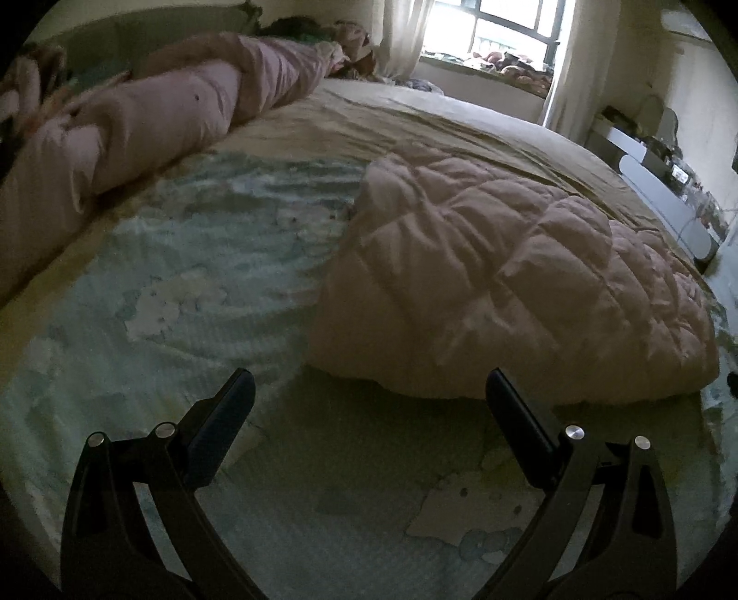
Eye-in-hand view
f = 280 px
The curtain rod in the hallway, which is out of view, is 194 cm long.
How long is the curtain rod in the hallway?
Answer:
194 cm
Camera-to-point at (156, 300) range (cm)? Format: JSON
Answer:
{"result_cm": 22.8}
Estimate how far the point at (546, 154) lies from the green patterned sheet near (193, 295) in the physical scene. Give it in cm. Format: JSON
Answer:
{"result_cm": 97.2}
which one is more distant the green patterned sheet near (193, 295) or the point at (596, 292)
Format: JSON
Answer:
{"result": "green patterned sheet near (193, 295)"}
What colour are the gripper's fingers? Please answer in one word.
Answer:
Black
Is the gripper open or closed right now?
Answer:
It's open.
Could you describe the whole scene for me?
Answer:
A bedroom is seen from just above a large bed, with two black gripper fingers in the foreground. A quilted cover lies folded on a patterned sheet, and more bedding is bunched along the left side. At the back there is a bright window with curtains, and a cluttered surface stands to the right.
The point at (311, 156) — depth (cm)? Format: JSON
Answer:
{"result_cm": 44.9}
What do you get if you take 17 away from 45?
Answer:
Taking 17 away from 45 leaves 28.
